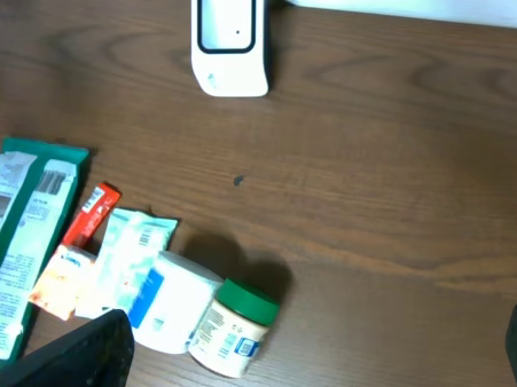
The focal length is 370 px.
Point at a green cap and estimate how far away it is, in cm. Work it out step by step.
Location: (245, 301)
Edges: (221, 288), (275, 315)
Apparent size = √((275 − 221)² + (315 − 288)²) = 60 px
Real size ≈ 6.2 cm
Depth = focal length × real size ÷ apparent size = 370 × 6.2 ÷ 60 = 38.2 cm
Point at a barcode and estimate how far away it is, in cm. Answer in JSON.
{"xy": [53, 178], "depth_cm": 47.3}
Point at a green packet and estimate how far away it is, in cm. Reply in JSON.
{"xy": [9, 234], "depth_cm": 45.8}
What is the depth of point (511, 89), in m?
0.47
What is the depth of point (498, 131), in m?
0.46
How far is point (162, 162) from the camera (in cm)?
48.8
